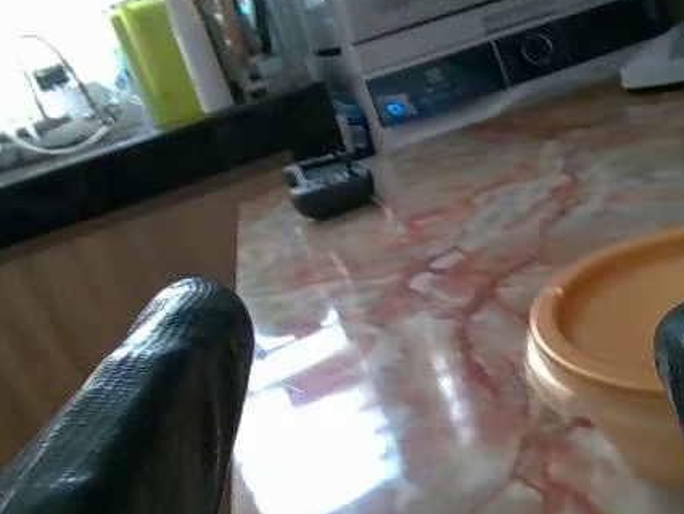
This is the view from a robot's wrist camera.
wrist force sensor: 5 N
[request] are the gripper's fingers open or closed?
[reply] the gripper is open, with its fingers spread wide apart.
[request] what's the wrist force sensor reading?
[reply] 5 newtons
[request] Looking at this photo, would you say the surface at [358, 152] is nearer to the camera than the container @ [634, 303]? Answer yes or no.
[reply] no
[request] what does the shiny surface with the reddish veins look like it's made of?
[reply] polished marble or similar stone
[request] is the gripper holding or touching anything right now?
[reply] it doesn't look like it's gripping anything, though its right finger is right by the orange tub.
